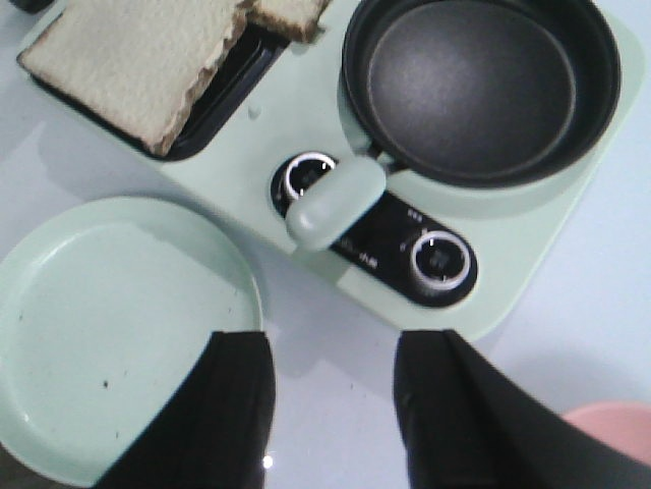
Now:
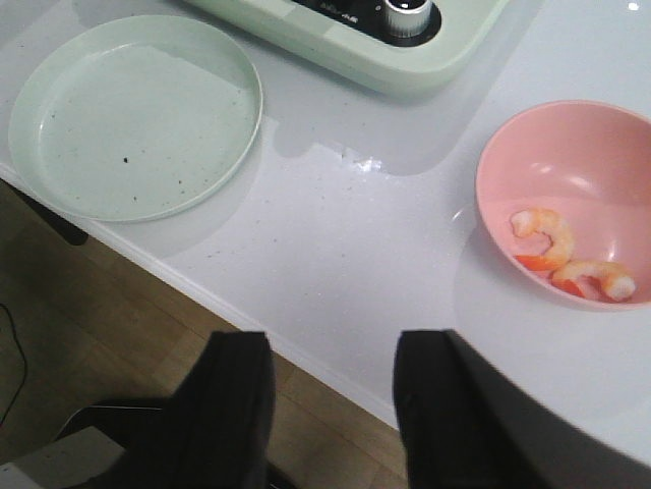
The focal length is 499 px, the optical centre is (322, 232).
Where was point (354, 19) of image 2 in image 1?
[374, 263]
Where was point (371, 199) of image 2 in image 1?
[381, 444]
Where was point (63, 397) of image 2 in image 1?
hidden
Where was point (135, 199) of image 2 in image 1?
[118, 435]
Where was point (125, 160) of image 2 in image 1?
[105, 384]
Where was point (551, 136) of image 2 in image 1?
[589, 420]
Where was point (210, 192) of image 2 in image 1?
hidden
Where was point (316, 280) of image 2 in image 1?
out of view
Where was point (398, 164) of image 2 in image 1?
hidden
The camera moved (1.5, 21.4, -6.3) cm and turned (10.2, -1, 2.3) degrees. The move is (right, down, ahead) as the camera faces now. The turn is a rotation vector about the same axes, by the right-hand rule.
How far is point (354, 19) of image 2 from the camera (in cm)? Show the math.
In image 1: (374, 263)
Lens distortion: small
Without the rotation = (374, 263) rotated by (-10.2, 1, -2.3) degrees = (387, 352)
Shift in y = 352 - 19 = 333 px
Pixels from centre = 352 - 232 = 120 px
Depth = (focal length · move down - pixels from centre · move ahead) / shift = (499 · 21.4 - 120 · (-6.3)) / 333 = (10678.6 - (-756)) / 333 = 11434.6 / 333 = 34.3 cm
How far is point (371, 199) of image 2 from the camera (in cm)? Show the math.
In image 1: (381, 444)
Lens distortion: small
Without the rotation = (381, 444) rotated by (-10.2, 1, -2.3) degrees = (407, 556)
Shift in y = 556 - 199 = 357 px
Pixels from centre = 556 - 232 = 324 px
Depth = (focal length · move down - pixels from centre · move ahead) / shift = (499 · 21.4 - 324 · (-6.3)) / 357 = (10678.6 - (-2041.2)) / 357 = 12719.8 / 357 = 35.6 cm
